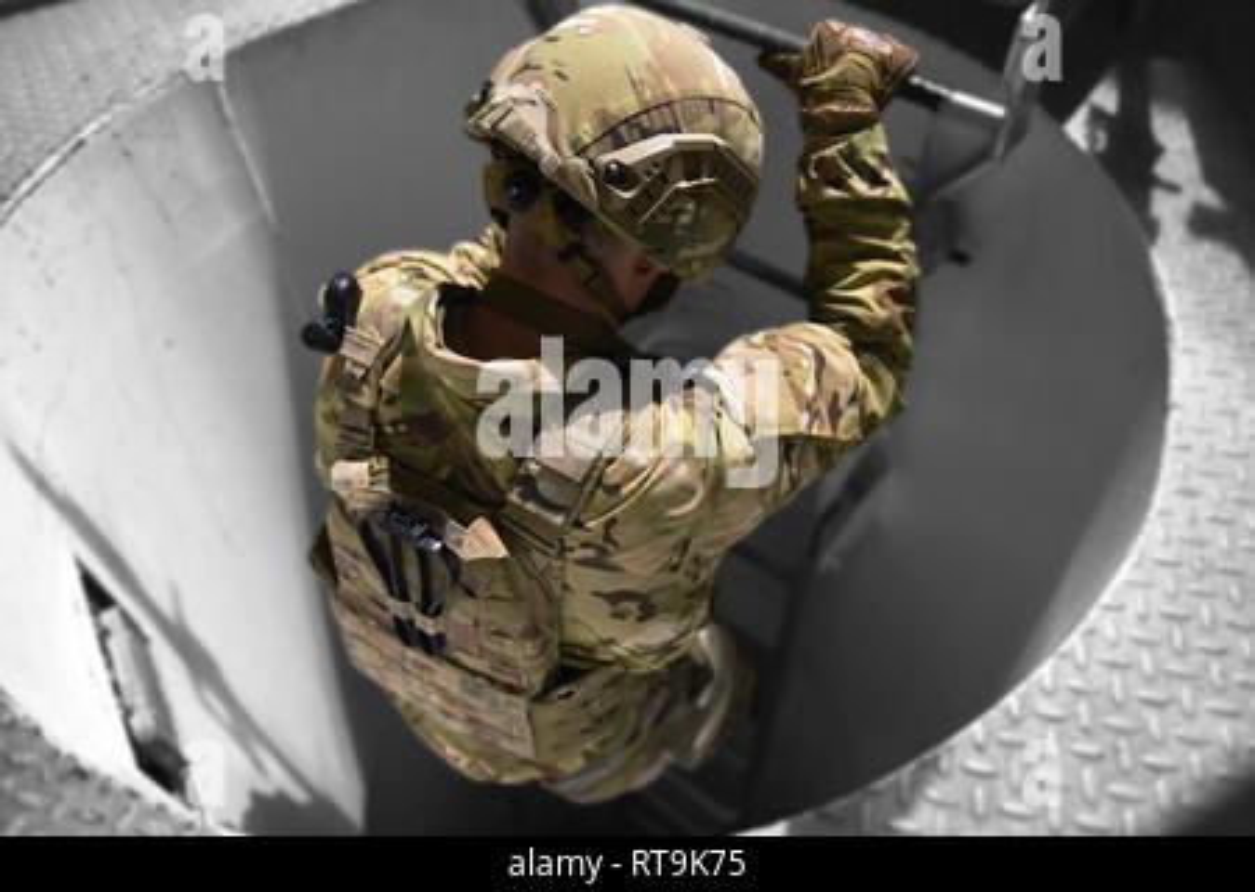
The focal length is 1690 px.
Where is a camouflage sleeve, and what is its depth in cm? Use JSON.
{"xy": [748, 422], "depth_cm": 146.1}
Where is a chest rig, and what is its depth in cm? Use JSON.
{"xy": [455, 575], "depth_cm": 151.7}
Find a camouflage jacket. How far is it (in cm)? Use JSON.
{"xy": [601, 505], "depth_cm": 142.7}
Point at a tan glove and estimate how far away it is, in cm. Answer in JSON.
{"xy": [843, 76], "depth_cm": 160.5}
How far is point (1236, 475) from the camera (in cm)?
151.3
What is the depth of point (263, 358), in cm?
204.7
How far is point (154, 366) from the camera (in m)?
1.90
